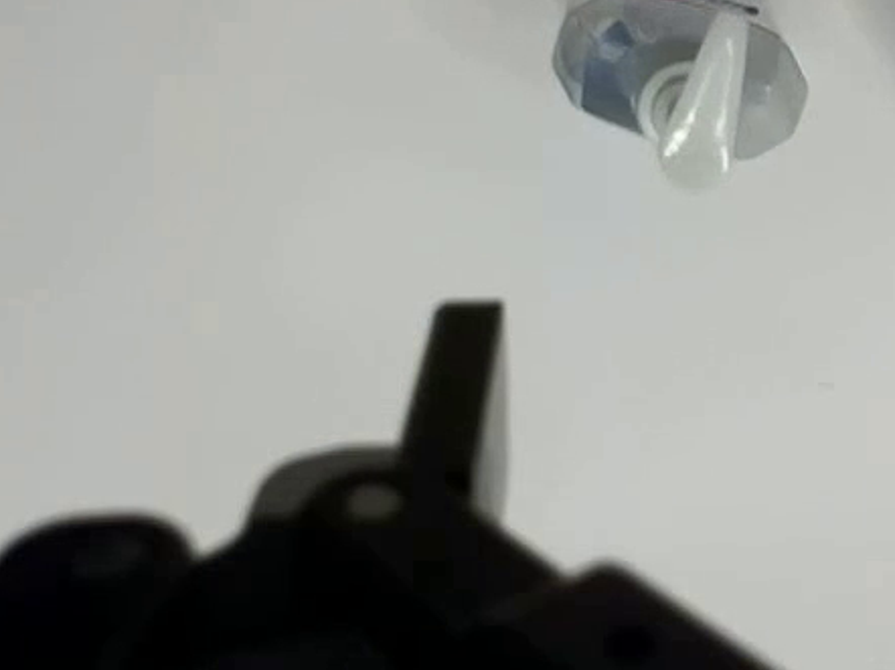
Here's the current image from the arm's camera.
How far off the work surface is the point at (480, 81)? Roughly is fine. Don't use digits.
Zero centimetres
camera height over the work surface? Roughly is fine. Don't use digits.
Fifty-one centimetres
